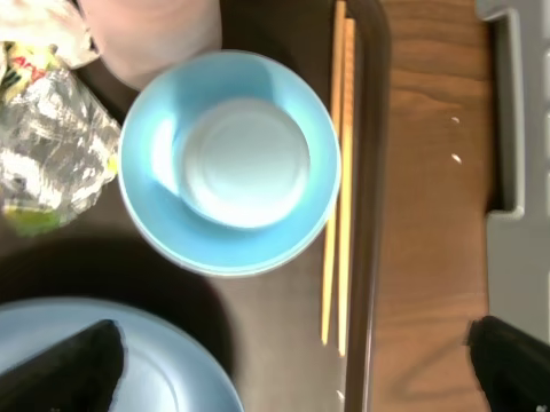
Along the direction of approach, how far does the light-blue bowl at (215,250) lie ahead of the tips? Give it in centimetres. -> 11.3
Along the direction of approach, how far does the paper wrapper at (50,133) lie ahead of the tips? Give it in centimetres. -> 13.3
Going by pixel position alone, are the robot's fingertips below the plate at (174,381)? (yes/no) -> no
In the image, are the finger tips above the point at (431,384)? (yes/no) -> yes
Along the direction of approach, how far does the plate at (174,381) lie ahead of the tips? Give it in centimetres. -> 9.9
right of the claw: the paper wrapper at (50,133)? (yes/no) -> no
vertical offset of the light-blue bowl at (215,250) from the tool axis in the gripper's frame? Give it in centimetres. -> down 4.6
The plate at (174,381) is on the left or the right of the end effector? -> left
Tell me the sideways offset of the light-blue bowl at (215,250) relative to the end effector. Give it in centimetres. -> left 4.5
